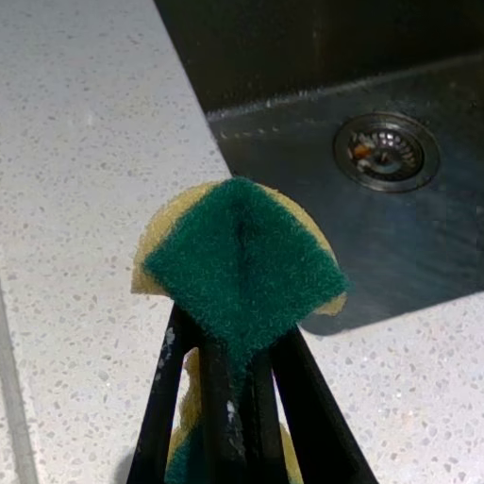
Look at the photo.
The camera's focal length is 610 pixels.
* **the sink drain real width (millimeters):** 117
